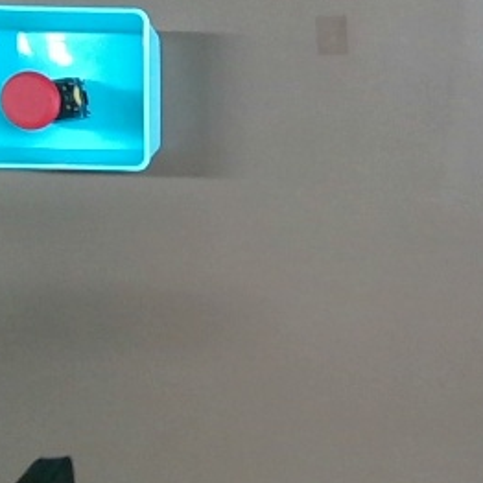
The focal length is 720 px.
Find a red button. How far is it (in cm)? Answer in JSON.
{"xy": [28, 93], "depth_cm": 47.3}
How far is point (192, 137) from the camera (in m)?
0.56
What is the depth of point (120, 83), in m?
0.55
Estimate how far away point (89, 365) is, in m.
0.58
